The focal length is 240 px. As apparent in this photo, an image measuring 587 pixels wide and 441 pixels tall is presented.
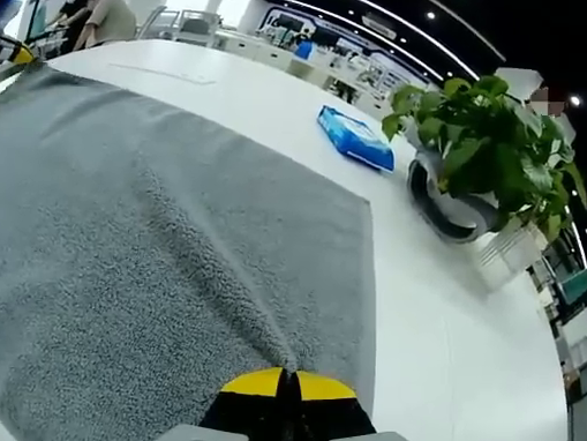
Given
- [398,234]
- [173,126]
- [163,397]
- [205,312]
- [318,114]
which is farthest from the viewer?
[318,114]

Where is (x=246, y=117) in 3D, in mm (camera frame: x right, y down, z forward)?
(-67, -155, 334)

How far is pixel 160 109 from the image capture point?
259 millimetres

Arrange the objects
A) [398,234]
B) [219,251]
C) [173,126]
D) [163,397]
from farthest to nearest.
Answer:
[398,234] > [173,126] > [219,251] > [163,397]

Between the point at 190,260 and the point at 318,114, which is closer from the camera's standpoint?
the point at 190,260

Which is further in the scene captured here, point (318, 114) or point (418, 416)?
point (318, 114)

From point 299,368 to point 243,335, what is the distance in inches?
1.34

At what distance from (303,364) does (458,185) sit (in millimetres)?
317

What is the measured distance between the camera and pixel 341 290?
0.167 metres

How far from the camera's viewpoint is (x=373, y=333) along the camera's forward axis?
152 mm

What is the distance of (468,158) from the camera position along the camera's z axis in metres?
0.245

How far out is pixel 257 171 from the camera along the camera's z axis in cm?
23.5

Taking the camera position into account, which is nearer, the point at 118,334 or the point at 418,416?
the point at 118,334

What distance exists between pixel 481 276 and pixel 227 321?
1.410ft

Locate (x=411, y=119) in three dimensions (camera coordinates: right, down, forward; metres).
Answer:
(0.219, -0.197, 0.395)

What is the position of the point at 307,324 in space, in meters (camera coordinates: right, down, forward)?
(0.009, 0.061, 0.135)

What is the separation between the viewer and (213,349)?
0.327 feet

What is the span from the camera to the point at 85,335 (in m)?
0.072

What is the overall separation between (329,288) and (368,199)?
0.172 meters

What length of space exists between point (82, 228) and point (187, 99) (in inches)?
10.92

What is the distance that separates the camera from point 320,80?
3303 millimetres

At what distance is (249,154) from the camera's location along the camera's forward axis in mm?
254

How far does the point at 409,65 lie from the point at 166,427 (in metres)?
6.723
